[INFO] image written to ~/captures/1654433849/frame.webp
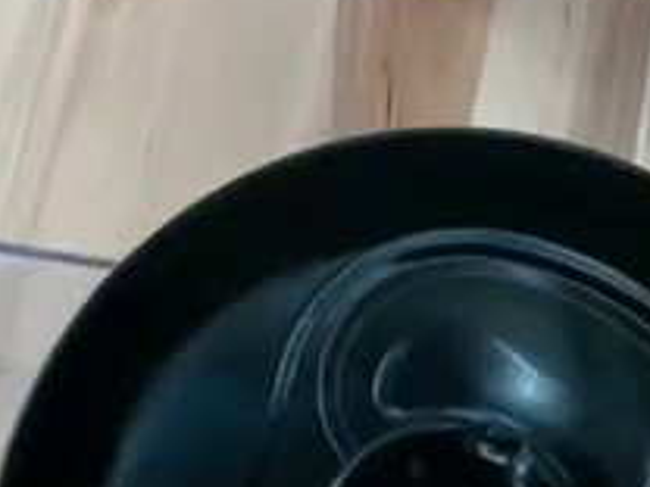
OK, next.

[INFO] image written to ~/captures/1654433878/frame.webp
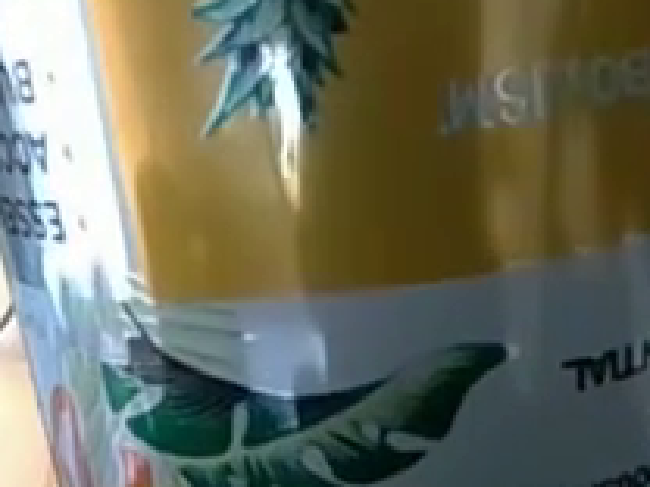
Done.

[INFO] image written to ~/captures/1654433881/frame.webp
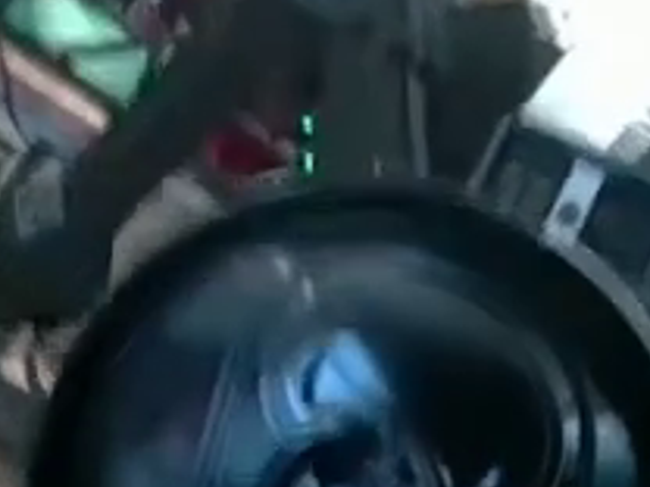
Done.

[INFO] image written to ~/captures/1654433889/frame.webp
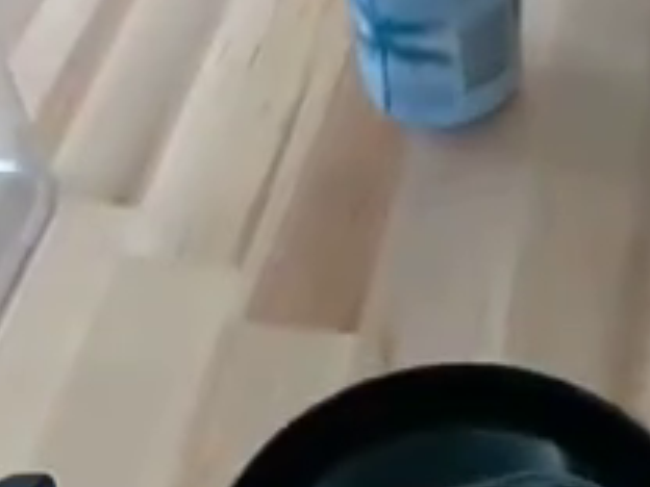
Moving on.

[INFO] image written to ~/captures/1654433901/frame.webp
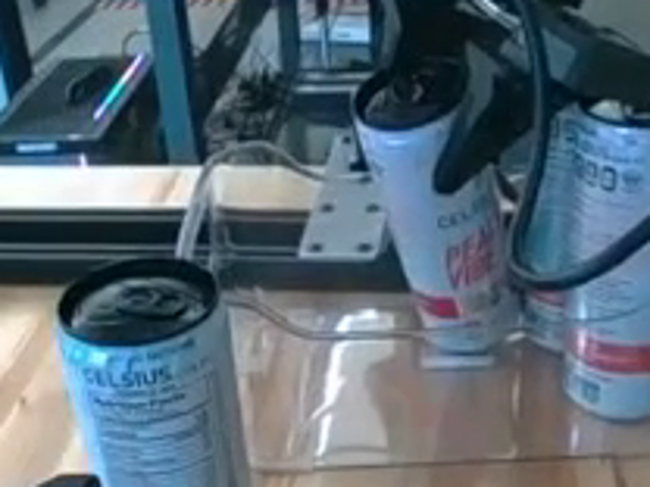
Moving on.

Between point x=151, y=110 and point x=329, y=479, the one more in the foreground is point x=329, y=479.
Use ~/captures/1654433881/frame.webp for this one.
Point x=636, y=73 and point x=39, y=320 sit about 309.2 cm from each other.
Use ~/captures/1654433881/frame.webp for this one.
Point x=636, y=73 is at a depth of 343.4 cm.
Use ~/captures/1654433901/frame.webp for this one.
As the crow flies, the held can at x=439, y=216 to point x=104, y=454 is 21.6 cm.
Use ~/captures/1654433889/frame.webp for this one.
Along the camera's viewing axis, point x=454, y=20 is 32.0 cm out.
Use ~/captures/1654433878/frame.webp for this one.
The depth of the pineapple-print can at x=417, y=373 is 6.0 cm.
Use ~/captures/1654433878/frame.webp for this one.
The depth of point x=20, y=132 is 6.5 cm.
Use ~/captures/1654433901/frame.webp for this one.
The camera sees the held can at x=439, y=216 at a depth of 48.9 cm.
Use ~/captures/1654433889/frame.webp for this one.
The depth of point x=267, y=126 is 37.9 cm.
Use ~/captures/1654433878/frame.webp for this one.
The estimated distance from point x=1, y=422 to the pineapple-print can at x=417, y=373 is 38.9 cm.
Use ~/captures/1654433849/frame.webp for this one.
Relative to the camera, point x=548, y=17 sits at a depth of 28.6 cm.
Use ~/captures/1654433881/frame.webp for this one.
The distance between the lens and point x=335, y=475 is 8.8 cm.
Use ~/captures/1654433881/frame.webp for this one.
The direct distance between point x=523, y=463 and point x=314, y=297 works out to 2.4 cm.
